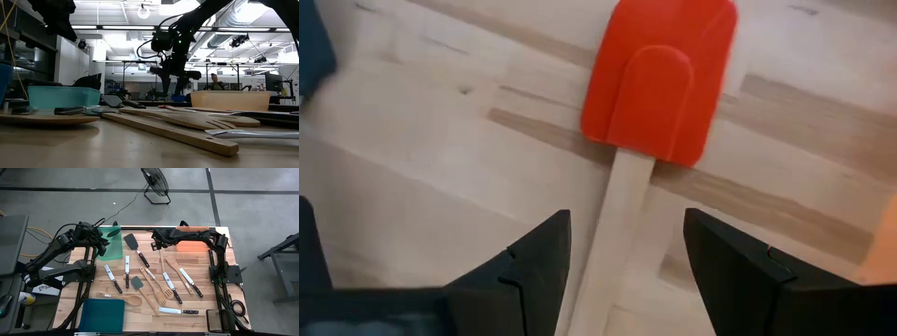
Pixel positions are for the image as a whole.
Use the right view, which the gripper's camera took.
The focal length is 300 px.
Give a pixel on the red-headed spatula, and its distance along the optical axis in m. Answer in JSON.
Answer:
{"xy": [659, 80], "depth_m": 0.144}

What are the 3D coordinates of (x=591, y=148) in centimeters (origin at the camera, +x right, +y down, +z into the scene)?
(-0.6, -1.0, 15.7)

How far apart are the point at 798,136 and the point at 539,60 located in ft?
0.45

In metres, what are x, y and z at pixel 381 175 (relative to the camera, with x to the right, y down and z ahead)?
(-0.122, 0.004, 0.164)

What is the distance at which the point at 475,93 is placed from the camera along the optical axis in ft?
0.53

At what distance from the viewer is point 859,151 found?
14.8 cm

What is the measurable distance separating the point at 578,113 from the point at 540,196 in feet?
0.15

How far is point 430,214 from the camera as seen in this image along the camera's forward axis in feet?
0.53

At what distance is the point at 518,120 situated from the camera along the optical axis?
0.16 metres

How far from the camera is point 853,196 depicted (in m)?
0.15

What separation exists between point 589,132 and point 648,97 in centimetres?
3.3

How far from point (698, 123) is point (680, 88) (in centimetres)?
1.9

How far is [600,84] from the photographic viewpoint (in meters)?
0.15

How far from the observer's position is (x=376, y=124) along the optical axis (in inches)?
6.45

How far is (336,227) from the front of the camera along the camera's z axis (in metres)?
0.17
